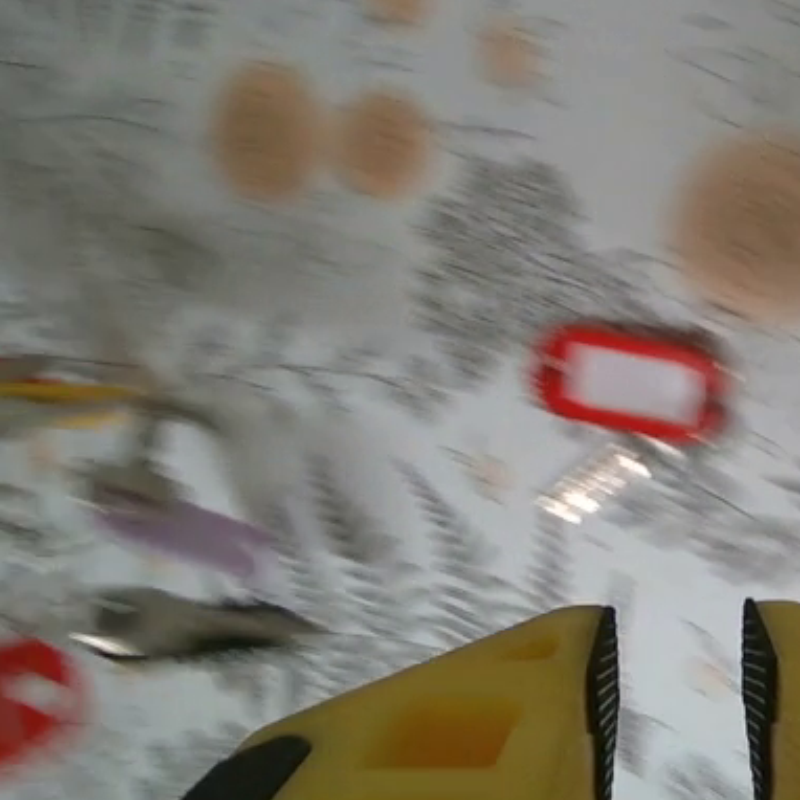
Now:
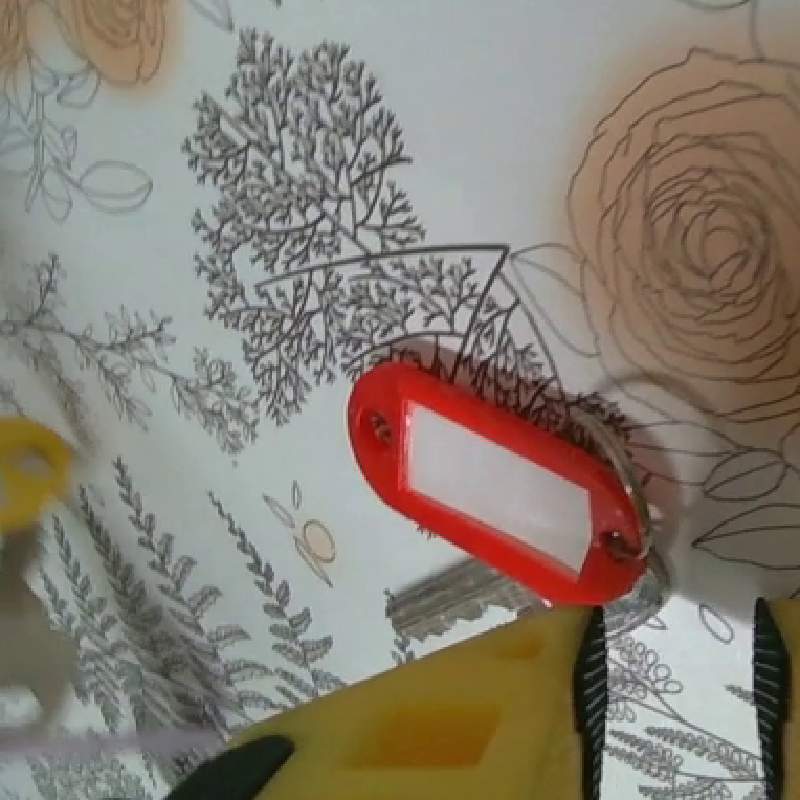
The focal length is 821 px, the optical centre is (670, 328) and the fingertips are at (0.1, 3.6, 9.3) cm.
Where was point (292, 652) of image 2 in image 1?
[462, 570]
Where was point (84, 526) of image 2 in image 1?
[269, 519]
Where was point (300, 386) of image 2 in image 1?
[487, 362]
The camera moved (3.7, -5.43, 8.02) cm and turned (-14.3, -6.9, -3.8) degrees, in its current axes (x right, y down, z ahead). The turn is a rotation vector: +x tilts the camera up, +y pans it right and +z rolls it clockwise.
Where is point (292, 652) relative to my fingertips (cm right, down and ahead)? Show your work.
Match in image 1: (462, 570)
Lens distortion: small
Corrected for the turn = (462, 570) rotated by (14.3, 6.9, 3.8) degrees = (563, 345)
Disparity in y = 345 − 652 = -307 px
Pixels from centre = 345 − 328 = 17 px
Depth = (focal length × move down − pixels from centre × move ahead) / disparity = (821 × (-5.43) − 17 × 8.02) / (-307) = (-4458.03 − 136.34) / (-307) = -4594.37 / (-307) = 15.0 cm
Right of the camera = (x − centre x) × depth / focal length = (292 − 670) × 15.0 / 821 = -6.9 cm
Down from the camera = (y − centre y) × depth / focal length = (652 − 328) × 15.0 / 821 = 5.9 cm
Offset = (right, down, depth) − fingertips = (-6.9, 5.9, 15.0) − (0.1, 3.6, 9.3) = (-7.0, 2.3, 5.7) cm
Would the fingertips close on that exact spot? no
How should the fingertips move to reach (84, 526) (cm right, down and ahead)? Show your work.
Match in image 1: (269, 519)
Lens distortion: small
Corrected for the turn = (269, 519) rotated by (14.3, 6.9, 3.8) degrees = (388, 285)
Disparity in x = 388 − 84 = 304 px
Pixels from centre = 388 − 670 = -282 px
Depth = (focal length × move right − pixels from centre × move ahead) / disparity = (821 × 3.7 − (-282) × 8.02) / 304 = (3037.7 − (-2261.64)) / 304 = 5299.34 / 304 = 17.4 cm
Right of the camera ≈ -12.6 cm
Down from the camera ≈ 4.3 cm
Offset = (right, down, depth) − fingertips = (-12.6, 4.3, 17.4) − (0.1, 3.6, 9.3) = (-12.7, 0.7, 8.1) cm
Would the fingertips close on that exact spot? no
